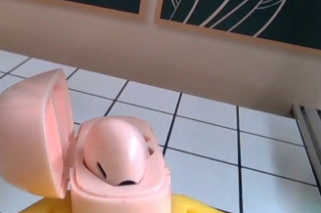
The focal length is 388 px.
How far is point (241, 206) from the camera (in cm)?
43.8
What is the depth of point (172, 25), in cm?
73.8
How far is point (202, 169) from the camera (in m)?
0.495
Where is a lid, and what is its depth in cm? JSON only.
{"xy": [29, 134], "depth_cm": 7.2}
